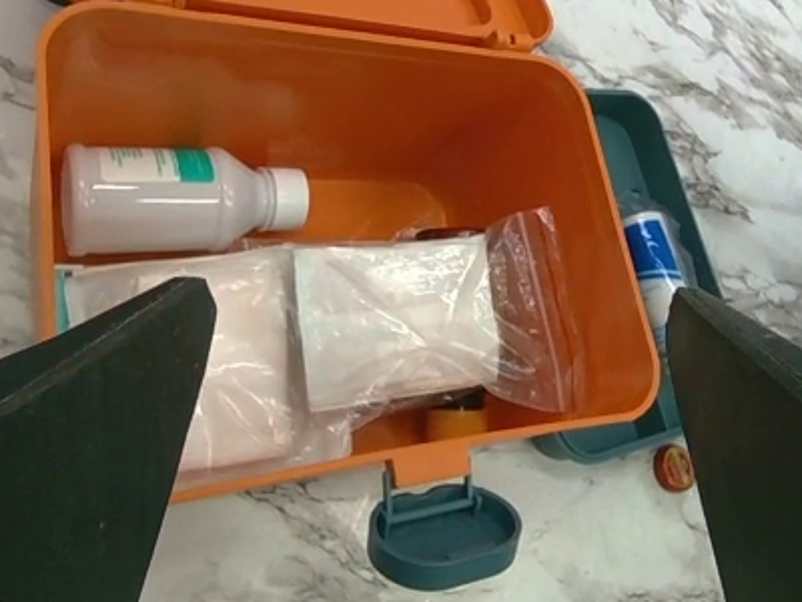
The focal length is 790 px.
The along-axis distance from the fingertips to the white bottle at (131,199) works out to 0.12 m.
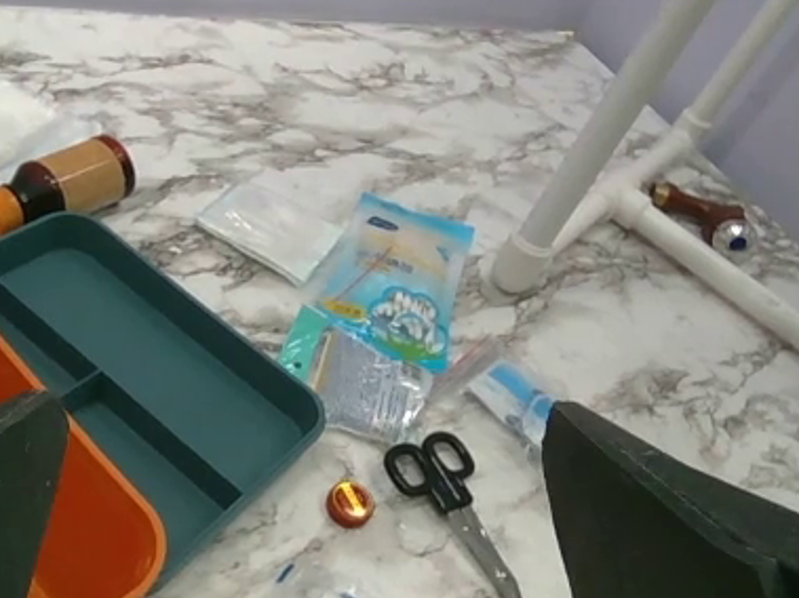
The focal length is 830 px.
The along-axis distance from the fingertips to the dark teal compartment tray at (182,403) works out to 0.18 m.
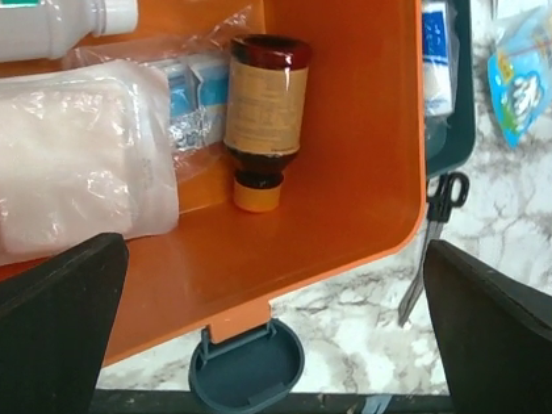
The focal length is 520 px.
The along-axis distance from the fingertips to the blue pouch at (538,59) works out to 0.31 m.
